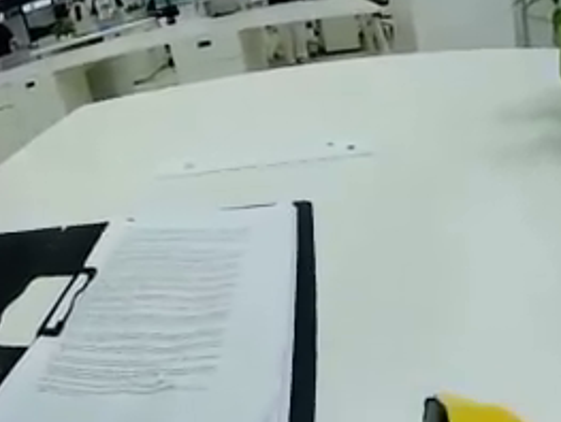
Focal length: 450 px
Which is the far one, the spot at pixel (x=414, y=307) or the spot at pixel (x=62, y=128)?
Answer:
The spot at pixel (x=62, y=128).
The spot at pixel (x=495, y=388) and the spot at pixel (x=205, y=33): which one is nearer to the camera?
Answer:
The spot at pixel (x=495, y=388).
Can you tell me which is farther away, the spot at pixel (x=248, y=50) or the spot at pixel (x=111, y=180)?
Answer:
The spot at pixel (x=248, y=50).
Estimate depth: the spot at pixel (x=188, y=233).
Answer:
446 millimeters.
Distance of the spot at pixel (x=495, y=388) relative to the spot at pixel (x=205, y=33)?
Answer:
2381 millimeters.
